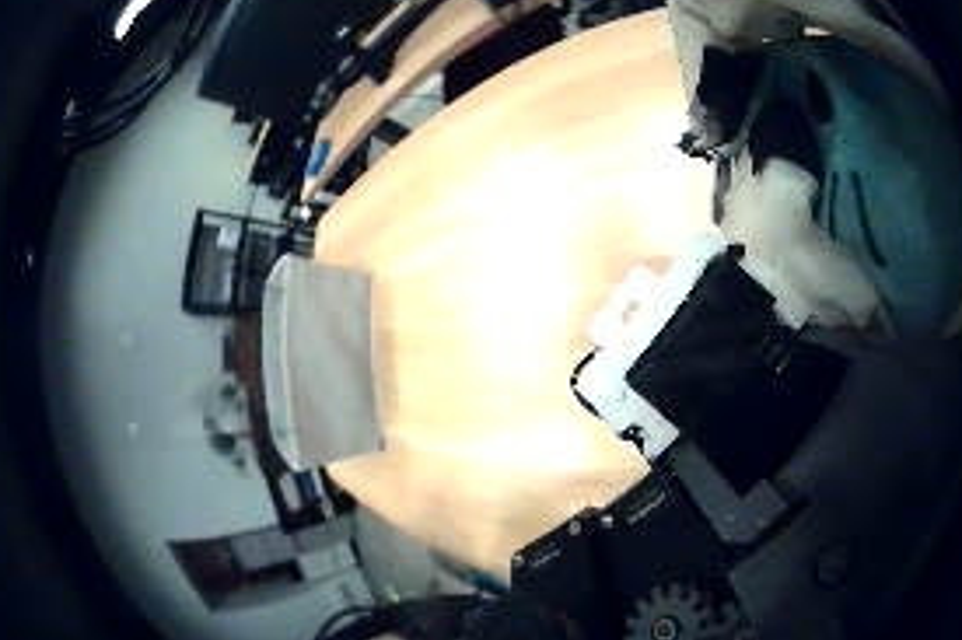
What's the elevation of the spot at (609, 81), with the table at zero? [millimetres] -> About 0 mm.
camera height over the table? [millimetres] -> About 245 mm.
